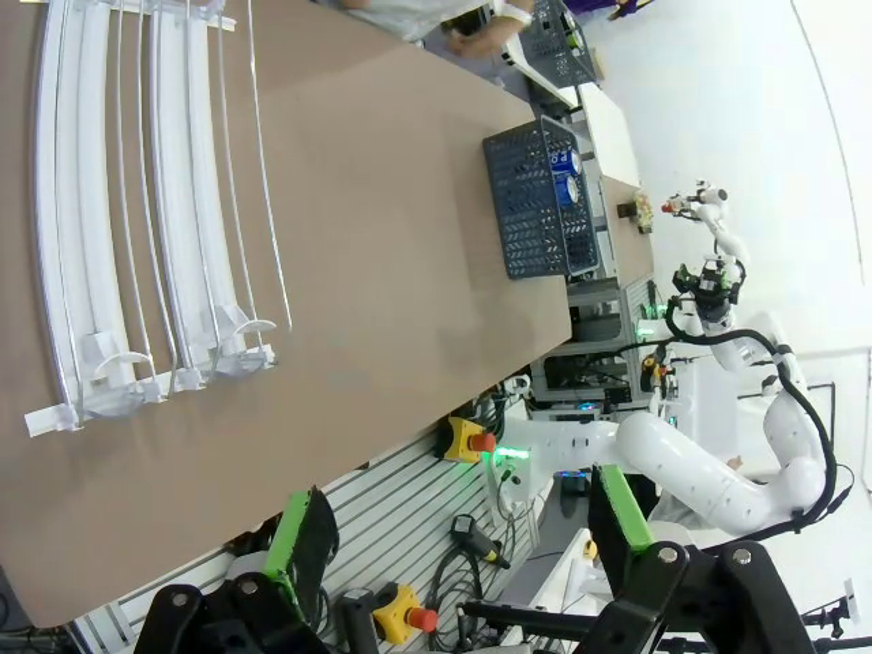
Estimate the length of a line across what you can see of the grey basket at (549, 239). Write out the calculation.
True size ≈ 27.6 cm
Opposite edges: (527, 125), (555, 275)
Size in the image = √((555 − 527)² + (275 − 125)²) = 153 px
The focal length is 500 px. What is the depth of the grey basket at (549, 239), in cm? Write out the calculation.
Distance = focal length × true size / size in the image = 500 × 27.6 / 153 = 90.2 cm
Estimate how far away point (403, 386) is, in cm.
64.4
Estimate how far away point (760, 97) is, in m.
2.71
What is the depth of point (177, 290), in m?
0.38
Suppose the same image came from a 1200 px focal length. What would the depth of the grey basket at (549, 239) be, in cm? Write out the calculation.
Distance = focal length × true size / size in the image = 1200 × 27.6 / 153 = 216.5 cm
